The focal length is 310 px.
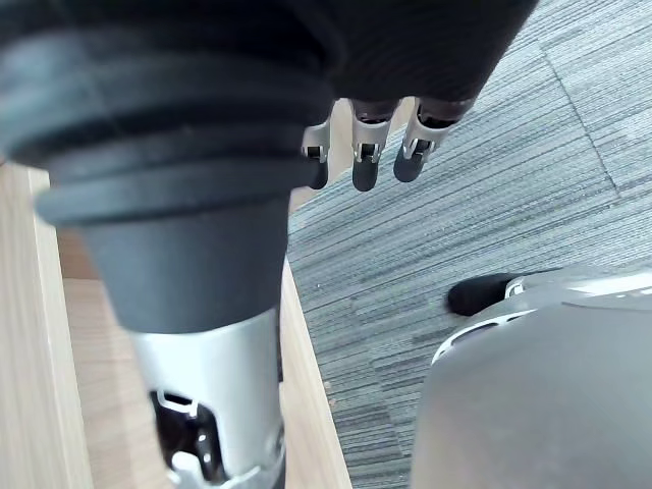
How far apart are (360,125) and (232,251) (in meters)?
0.117

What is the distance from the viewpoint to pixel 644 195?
475 mm

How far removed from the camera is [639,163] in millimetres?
482

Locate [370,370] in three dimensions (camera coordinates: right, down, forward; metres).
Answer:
(0.109, 0.231, 0.621)

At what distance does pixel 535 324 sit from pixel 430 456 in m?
0.078

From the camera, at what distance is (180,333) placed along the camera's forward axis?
0.158 ft

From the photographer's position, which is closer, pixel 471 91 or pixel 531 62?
pixel 471 91

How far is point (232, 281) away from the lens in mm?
50

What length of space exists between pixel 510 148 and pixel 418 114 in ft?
1.818

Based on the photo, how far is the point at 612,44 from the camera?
0.510 m

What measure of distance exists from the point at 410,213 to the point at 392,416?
15.81 inches

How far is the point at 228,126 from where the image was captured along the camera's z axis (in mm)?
44

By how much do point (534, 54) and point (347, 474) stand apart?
88.2 cm

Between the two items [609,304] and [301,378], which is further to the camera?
[301,378]

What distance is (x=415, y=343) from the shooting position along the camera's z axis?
59.2 cm

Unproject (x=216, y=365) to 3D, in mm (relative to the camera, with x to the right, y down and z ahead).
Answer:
(-17, 18, 50)

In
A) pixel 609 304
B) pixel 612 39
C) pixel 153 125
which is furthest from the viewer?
pixel 612 39

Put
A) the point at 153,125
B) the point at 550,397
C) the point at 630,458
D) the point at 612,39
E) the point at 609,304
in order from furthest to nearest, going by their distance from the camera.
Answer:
the point at 612,39 > the point at 609,304 > the point at 550,397 > the point at 630,458 > the point at 153,125

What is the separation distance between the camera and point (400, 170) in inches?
7.30

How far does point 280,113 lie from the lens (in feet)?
0.155

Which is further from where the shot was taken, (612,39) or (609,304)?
(612,39)

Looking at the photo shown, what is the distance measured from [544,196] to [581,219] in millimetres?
67

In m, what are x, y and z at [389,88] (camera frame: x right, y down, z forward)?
(0.017, -0.039, 0.070)
